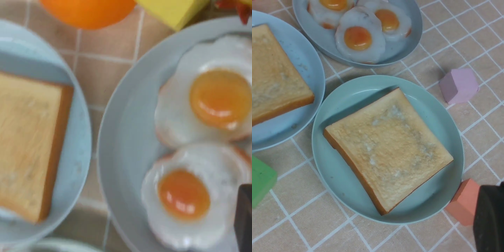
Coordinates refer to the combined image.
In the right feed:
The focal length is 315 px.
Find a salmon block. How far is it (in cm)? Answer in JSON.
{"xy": [463, 201], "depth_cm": 34.6}
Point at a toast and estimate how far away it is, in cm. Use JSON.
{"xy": [388, 150], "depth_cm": 36.5}
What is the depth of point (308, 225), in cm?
31.9
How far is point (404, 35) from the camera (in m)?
0.474
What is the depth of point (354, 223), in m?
0.333
